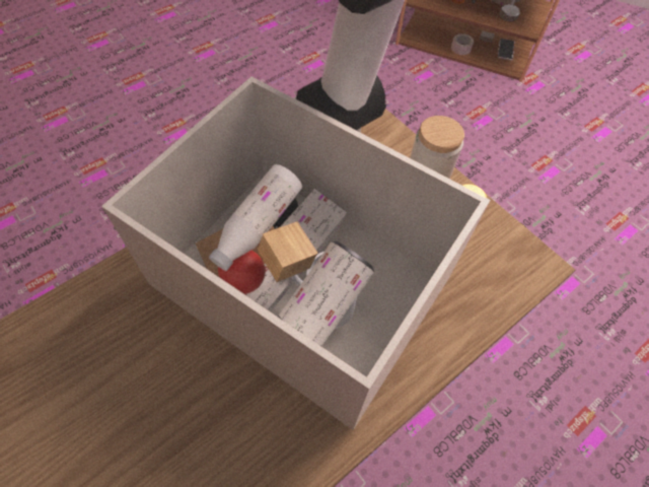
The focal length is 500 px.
Between the jar at (438, 144) and the can at (327, 292), the one that comes first in depth is the can.
The camera sees the block at (287, 252) at a depth of 63.5cm.
In this image, the depth of the point at (352, 364) is roughly 75.4cm.
By my estimate, the bottle at (256, 215) is 65.9cm from the camera.
Between the point at (306, 387) and the point at (1, 117), the one lying at greater depth is the point at (1, 117).
The point at (460, 393) is farther from the camera than the point at (505, 253) by 77.7cm.
The bottle at (256, 215) lies at a distance from the block at (287, 252) of about 6.9cm.
